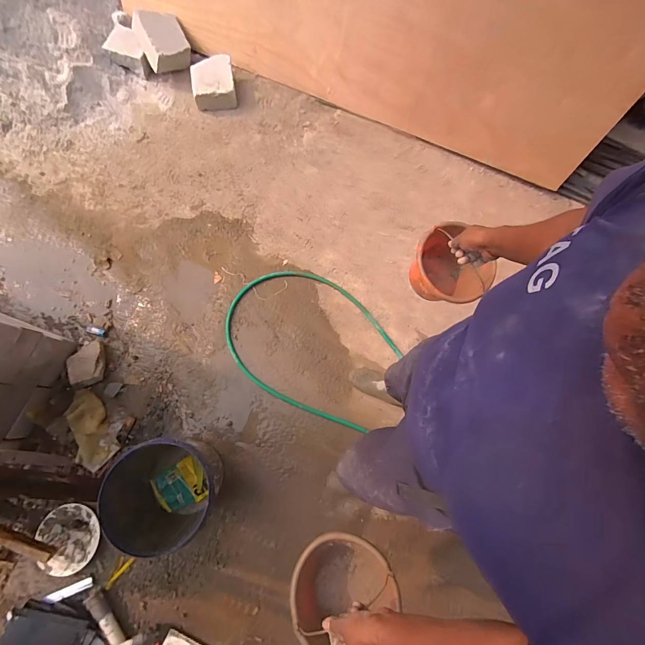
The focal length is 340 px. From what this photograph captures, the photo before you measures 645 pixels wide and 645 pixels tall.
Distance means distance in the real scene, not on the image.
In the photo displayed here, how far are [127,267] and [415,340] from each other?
4.566 feet

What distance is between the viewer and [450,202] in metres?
1.77

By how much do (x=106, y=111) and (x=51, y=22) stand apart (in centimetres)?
50.2

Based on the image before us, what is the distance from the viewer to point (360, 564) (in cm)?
92.5

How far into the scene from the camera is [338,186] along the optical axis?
1772 millimetres

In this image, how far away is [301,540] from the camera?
4.273ft

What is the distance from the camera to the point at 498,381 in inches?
11.68

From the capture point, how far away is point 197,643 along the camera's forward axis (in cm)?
123.2

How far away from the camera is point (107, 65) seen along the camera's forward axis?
181.9 cm

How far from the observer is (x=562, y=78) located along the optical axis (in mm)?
1424

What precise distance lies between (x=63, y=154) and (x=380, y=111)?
5.332 feet

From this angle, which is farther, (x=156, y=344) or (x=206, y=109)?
(x=206, y=109)

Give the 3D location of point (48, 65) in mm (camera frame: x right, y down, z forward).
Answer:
(-1404, -1312, 1750)

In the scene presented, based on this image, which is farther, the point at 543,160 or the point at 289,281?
the point at 543,160

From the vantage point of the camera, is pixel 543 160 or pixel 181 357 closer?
pixel 181 357

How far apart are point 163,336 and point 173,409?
1.081ft

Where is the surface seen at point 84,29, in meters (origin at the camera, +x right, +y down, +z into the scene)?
(-1.234, -1.525, 1.777)

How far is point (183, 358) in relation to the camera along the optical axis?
1492 millimetres

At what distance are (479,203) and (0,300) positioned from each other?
238.7 cm

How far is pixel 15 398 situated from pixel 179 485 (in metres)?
0.69

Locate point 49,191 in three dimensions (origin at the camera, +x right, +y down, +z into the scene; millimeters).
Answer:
(-1336, -642, 1674)
